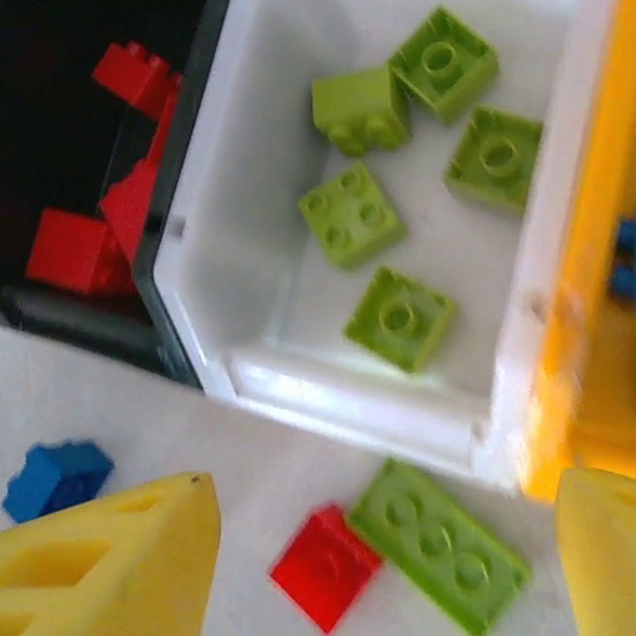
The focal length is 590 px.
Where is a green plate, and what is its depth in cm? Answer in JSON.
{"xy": [439, 544], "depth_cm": 21.2}
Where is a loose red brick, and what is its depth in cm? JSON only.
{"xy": [326, 565], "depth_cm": 21.3}
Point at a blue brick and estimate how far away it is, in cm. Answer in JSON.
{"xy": [54, 478], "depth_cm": 24.6}
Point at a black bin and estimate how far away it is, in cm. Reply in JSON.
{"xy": [51, 102], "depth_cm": 26.4}
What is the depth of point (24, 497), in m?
0.249
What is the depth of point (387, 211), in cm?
22.6
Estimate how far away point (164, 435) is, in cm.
26.8
